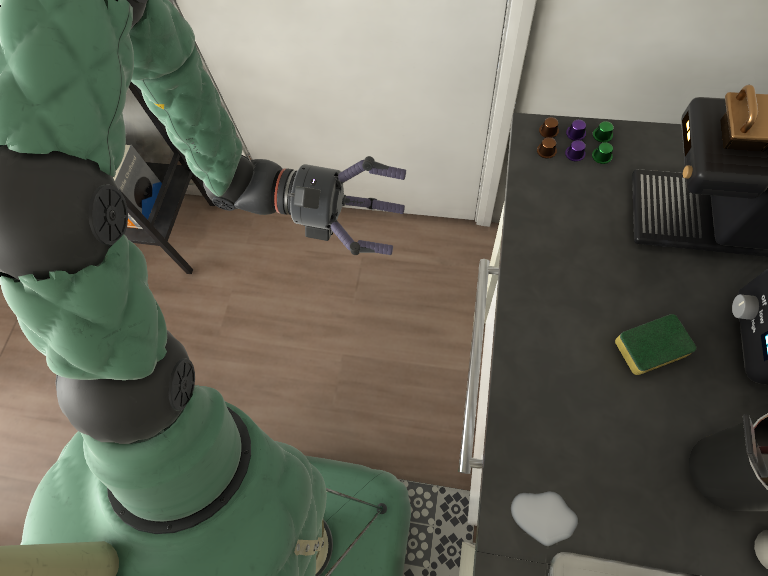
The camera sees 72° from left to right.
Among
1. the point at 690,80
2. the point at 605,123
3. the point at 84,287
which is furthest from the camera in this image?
the point at 690,80

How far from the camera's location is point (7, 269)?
363mm

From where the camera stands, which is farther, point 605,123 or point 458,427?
point 458,427

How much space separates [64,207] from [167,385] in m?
0.191

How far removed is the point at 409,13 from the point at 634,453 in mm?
1012

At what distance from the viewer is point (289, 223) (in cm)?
200.7

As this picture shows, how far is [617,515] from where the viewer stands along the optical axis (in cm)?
73.7

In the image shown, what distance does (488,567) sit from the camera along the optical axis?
723 mm

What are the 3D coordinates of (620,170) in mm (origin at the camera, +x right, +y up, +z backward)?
(435, 216, -968)

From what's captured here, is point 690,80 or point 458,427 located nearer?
point 690,80

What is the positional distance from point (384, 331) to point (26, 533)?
1256 mm

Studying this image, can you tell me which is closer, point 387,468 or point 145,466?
point 145,466

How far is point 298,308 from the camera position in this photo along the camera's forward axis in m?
1.859

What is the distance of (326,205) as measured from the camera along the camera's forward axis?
27.27 inches

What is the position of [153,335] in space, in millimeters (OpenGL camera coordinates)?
(-200, -41, -457)

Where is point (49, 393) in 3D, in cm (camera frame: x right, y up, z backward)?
(-114.4, -36.1, -180.1)

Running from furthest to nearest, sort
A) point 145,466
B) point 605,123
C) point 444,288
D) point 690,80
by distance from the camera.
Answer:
point 444,288 → point 690,80 → point 605,123 → point 145,466

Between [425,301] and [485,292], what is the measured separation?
0.733 meters

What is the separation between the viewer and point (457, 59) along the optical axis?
129.0 cm

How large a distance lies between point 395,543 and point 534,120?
42.29 inches

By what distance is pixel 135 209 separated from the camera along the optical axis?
157.1 centimetres

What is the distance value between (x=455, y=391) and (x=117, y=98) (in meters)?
1.451

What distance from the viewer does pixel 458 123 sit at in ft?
4.896
